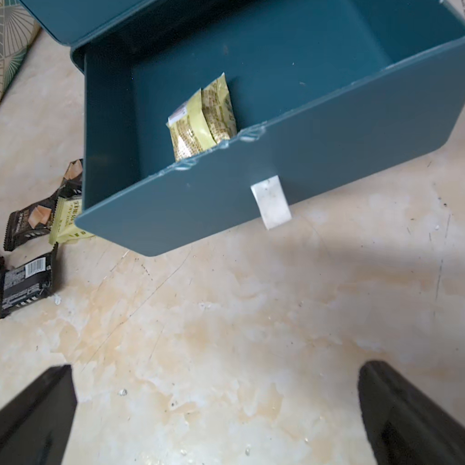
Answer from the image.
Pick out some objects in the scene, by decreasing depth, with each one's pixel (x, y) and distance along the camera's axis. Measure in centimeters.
1. black snack packet: [34, 220], 36.6 cm
2. black snack packet: [71, 186], 35.5 cm

